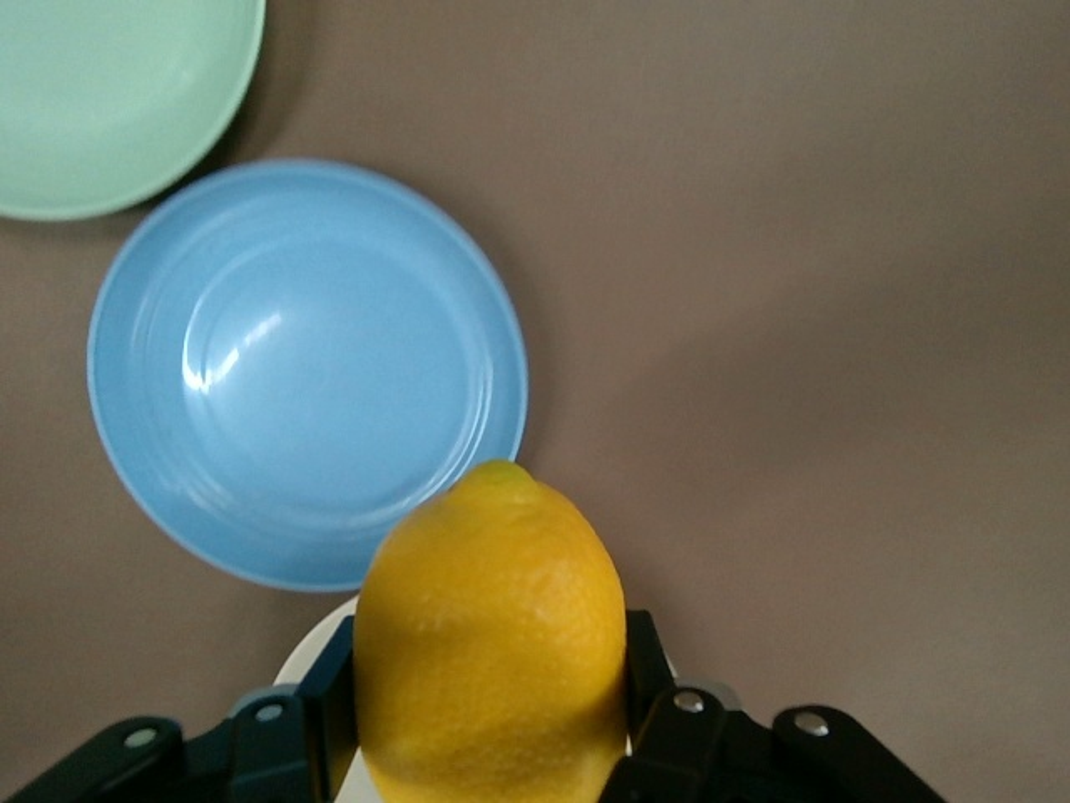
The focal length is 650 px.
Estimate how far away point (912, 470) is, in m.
0.34
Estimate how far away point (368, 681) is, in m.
0.13
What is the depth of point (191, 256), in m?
0.28
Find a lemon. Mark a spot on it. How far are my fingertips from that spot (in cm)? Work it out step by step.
Where the fingertips would meet: at (496, 639), depth: about 16.4 cm
Lemon: at (489, 631), depth: about 12.0 cm
Ahead = object depth - fingertip depth = 12.0 - 16.4 = -4.4 cm
Right of the fingertips: about 0.1 cm
Down from the fingertips: about -1.7 cm
Distance = sqrt(ahead^2 + right^2 + down^2) = sqrt((-4.4)^2 + 0.1^2 + (-1.7)^2) = 4.7 cm
